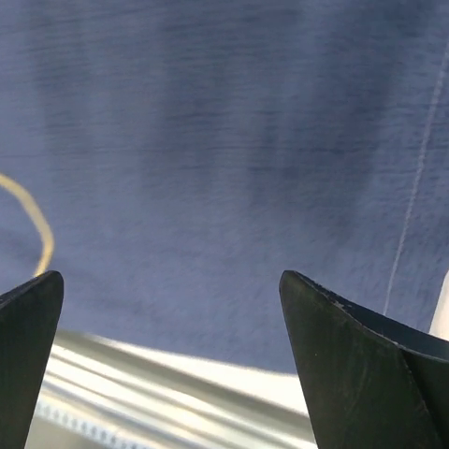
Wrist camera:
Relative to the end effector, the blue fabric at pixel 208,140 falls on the right.
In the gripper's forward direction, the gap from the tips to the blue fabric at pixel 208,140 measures 5.8 cm.
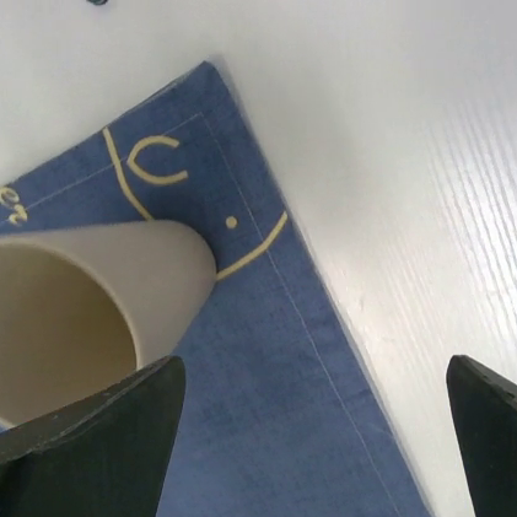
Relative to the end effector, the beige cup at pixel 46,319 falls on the left.
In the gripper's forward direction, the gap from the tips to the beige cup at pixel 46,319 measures 6.5 cm.
